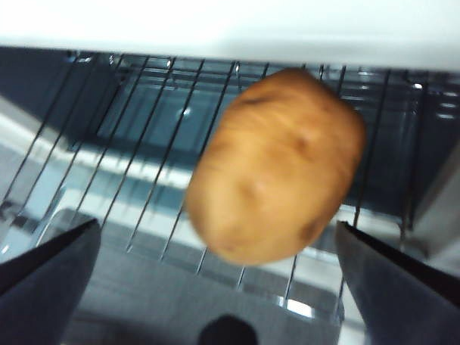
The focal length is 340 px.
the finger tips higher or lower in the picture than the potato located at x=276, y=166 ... Lower.
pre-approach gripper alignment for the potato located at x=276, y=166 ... Right: 18 mm; up: 28 mm.
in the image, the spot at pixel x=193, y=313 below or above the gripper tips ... Below.
